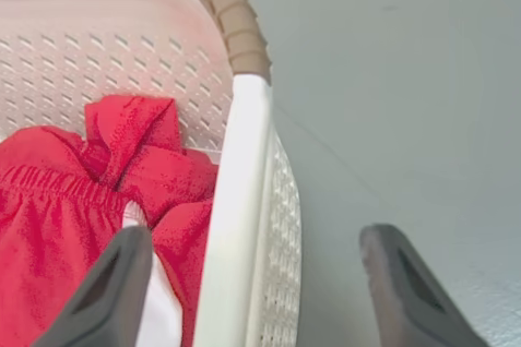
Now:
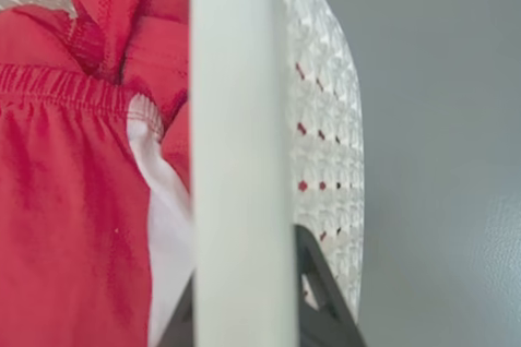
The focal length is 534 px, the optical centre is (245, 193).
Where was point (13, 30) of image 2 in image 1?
[37, 142]
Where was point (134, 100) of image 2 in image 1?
[129, 204]
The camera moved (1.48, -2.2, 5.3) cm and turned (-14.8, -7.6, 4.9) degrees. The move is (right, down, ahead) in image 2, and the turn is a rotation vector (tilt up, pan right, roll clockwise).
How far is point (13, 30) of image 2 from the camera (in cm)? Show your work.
Match in image 1: (37, 142)
Lens distortion: small
Without the rotation = (37, 142) rotated by (14.8, 7.6, -4.9) degrees = (97, 17)
Parallax in x = 97 - 13 = 84 px
Pixels from centre = 97 - 245 = -148 px
Depth = (focal length × move right - pixels from centre × move ahead) / parallax = (534 × 1.48 - (-148) × 5.3) / 84 = (790.32 - (-784.4)) / 84 = 1574.72 / 84 = 18.7 cm
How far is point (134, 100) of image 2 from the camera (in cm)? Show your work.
Match in image 1: (129, 204)
Lens distortion: small
Without the rotation = (129, 204) rotated by (14.8, 7.6, -4.9) degrees = (195, 72)
Parallax in x = 195 - 134 = 61 px
Pixels from centre = 195 - 245 = -50 px
Depth = (focal length × move right - pixels from centre × move ahead) / parallax = (534 × 1.48 - (-50) × 5.3) / 61 = (790.32 - (-265)) / 61 = 1055.32 / 61 = 17.3 cm
